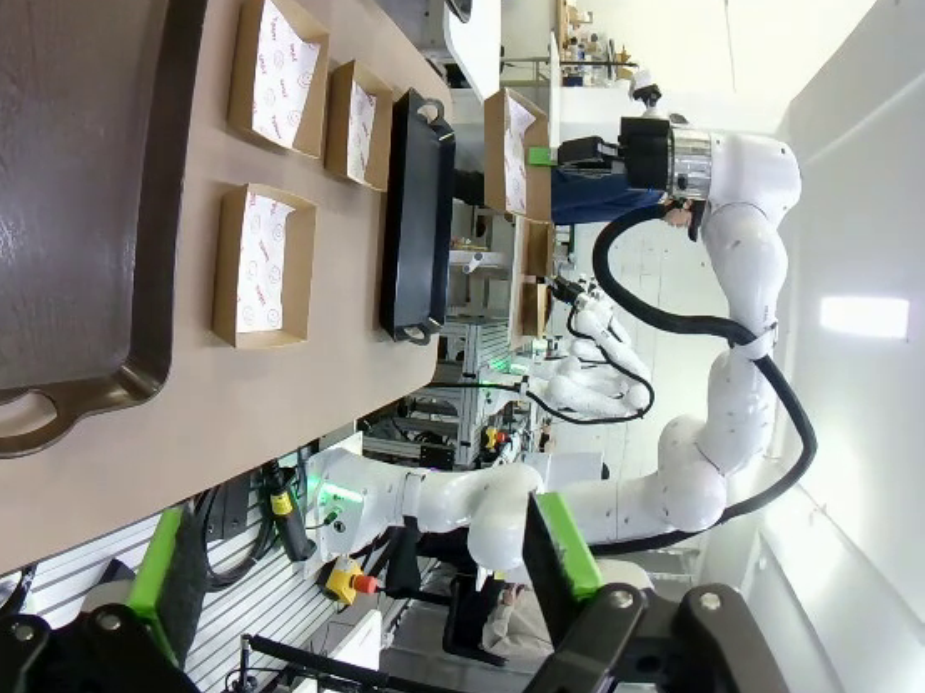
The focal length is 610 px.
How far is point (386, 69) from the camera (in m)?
0.854
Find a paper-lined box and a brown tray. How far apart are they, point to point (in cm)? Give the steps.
Paper-lined box: pixel (266, 242), depth ≈ 59.4 cm
Brown tray: pixel (29, 30), depth ≈ 29.7 cm
Difference in the image plane ≈ 14.2 cm
Depth difference = 59.4 − 29.7 = 29.7 cm
Distance = √(difference in the image plane² + depth difference²) = √(14.2² + 29.7²) = 32.9 cm
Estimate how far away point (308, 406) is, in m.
0.712
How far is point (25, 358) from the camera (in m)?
0.330
